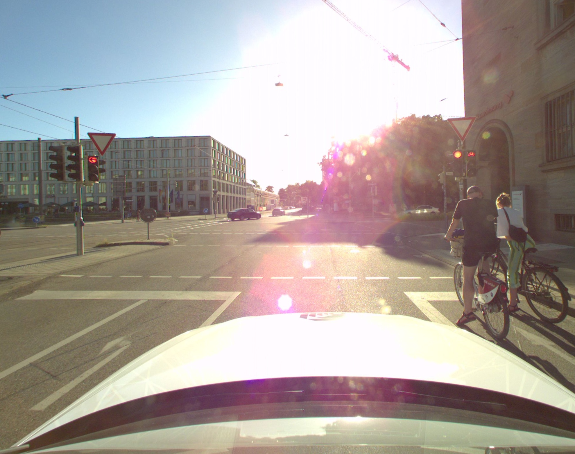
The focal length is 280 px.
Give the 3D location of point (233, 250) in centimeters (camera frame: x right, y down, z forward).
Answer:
(-187, 82, 1047)

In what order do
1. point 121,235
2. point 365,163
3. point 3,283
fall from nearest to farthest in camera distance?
point 3,283 < point 121,235 < point 365,163

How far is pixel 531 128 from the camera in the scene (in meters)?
8.75

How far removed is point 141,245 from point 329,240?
789 centimetres

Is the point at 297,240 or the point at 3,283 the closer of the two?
the point at 3,283

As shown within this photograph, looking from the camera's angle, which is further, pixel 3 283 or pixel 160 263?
pixel 160 263

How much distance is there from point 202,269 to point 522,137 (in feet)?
38.2

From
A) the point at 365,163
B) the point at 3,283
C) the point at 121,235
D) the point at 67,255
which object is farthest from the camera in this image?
the point at 365,163

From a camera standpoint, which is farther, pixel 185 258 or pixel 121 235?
pixel 121 235

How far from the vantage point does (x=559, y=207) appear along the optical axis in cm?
792

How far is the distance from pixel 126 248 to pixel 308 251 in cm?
667

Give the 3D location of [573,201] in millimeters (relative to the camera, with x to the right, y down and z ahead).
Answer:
(8451, -731, 7392)

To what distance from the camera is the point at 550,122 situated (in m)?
7.99

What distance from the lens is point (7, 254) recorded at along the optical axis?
1176cm

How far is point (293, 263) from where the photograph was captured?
8.05m

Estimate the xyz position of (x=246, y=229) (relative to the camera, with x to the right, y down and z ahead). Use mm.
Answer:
(-2677, 150, 19872)

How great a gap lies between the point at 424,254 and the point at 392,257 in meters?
1.26

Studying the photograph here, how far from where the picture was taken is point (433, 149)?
1569 inches

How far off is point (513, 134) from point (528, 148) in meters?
1.05

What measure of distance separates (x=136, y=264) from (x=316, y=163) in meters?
45.9

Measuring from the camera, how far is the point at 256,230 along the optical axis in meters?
18.7

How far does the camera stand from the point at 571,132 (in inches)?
292

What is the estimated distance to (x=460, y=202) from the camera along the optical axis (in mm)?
3580
